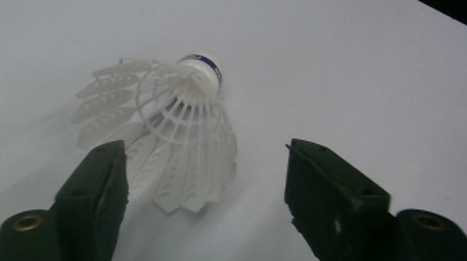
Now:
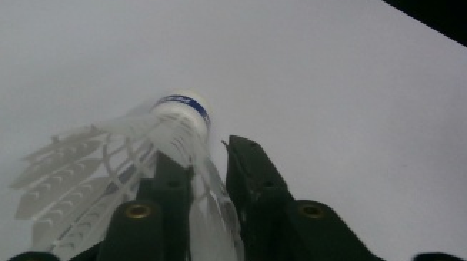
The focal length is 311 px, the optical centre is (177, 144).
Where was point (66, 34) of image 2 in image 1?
[98, 69]
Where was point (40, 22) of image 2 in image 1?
[74, 56]
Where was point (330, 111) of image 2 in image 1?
[366, 139]
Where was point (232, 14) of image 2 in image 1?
[262, 34]
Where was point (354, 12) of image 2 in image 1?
[393, 21]
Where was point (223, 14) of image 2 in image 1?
[253, 35]
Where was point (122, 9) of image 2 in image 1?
[151, 36]
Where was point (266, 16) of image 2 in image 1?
[298, 33]
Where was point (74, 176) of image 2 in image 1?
moved
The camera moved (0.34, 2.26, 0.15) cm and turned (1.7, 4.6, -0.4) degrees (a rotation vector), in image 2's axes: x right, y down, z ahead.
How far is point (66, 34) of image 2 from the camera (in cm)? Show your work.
In image 1: (98, 69)
Lens distortion: small
Corrected for the turn = (98, 69) rotated by (-1.7, -4.6, 0.4) degrees = (72, 76)
Shift in y = 76 − 34 = 42 px
Pixels from centre = 76 − 144 = -68 px
Depth = (focal length × move down − pixels from centre × move ahead) / shift = (311 × 2.26 − (-68) × 0.15) / 42 = (702.86 − (-10.2)) / 42 = 713.06 / 42 = 17.0 cm
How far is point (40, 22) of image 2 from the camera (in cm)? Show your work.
In image 1: (74, 56)
Lens distortion: small
Corrected for the turn = (74, 56) rotated by (-1.7, -4.6, 0.4) degrees = (47, 63)
Shift in y = 63 − 22 = 41 px
Pixels from centre = 63 − 144 = -81 px
Depth = (focal length × move down − pixels from centre × move ahead) / shift = (311 × 2.26 − (-81) × 0.15) / 41 = (702.86 − (-12.15)) / 41 = 715.01 / 41 = 17.4 cm
